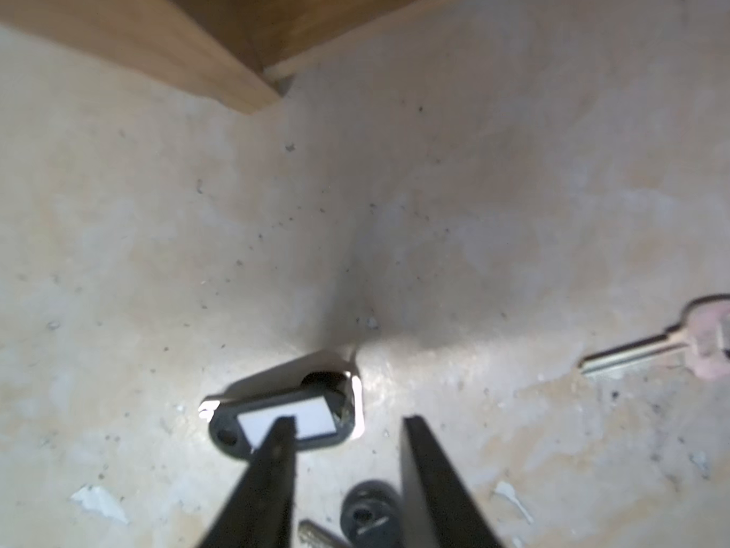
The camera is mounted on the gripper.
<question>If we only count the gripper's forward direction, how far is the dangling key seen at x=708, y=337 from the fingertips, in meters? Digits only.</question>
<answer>0.026</answer>
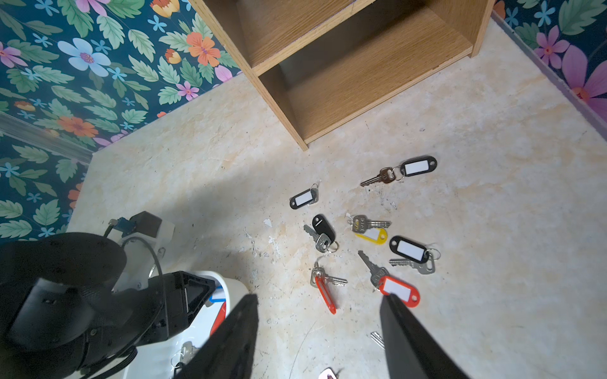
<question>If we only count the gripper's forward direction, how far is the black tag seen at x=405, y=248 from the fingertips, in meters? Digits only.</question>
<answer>0.151</answer>
